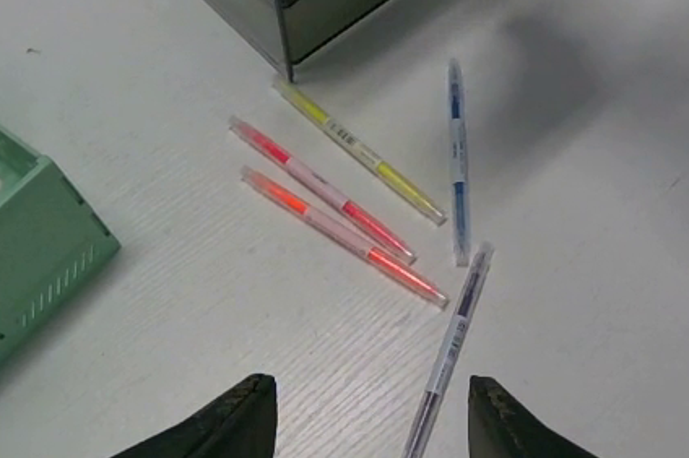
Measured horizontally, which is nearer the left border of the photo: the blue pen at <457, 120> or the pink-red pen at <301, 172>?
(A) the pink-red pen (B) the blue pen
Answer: (A)
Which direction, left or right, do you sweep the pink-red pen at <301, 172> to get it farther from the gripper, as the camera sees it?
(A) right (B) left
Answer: (B)
